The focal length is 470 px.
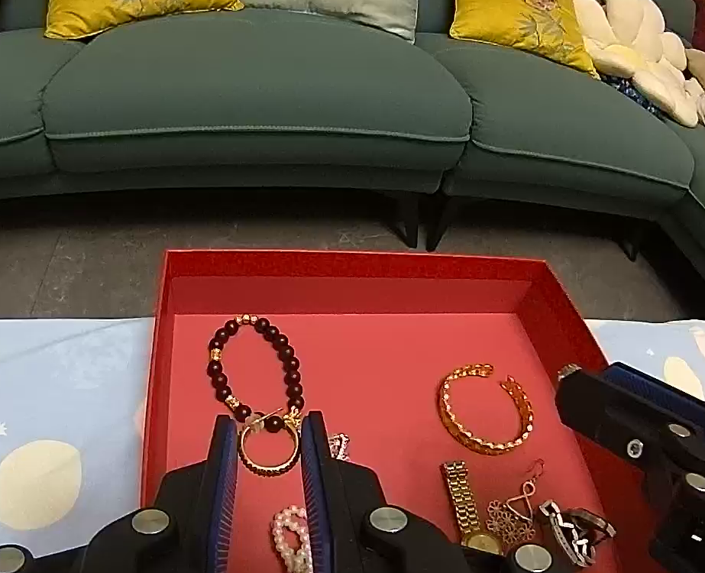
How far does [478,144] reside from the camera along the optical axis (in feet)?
2.583

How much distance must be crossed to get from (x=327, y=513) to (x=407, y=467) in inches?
6.20

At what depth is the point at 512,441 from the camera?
0.239 m

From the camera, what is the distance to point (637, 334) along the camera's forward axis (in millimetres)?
342

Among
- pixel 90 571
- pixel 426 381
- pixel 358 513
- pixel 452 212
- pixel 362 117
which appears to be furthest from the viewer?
pixel 452 212

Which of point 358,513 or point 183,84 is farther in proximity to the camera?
point 183,84

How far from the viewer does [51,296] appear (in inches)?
28.78

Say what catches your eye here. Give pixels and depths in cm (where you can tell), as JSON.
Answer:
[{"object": "gold bangle", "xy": [486, 418]}, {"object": "dark bead bracelet", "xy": [255, 363]}, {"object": "green sofa", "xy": [255, 107], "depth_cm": 65.9}, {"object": "gold hoop earring", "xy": [268, 460]}, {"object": "red tray", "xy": [347, 271], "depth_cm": 26.9}]

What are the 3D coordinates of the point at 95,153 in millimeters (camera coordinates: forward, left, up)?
(627, 384, 212)

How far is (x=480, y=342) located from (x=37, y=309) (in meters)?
0.754

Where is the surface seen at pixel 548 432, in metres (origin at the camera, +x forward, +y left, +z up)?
(0.257, -0.120, -0.083)

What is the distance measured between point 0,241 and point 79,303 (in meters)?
0.300

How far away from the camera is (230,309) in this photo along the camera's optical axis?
10.53 inches

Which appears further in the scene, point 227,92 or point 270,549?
point 227,92

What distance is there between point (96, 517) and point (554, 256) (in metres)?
1.159

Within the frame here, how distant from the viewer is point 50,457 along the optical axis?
18.3 centimetres

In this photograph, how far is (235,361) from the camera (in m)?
0.249

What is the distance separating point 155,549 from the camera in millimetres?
65
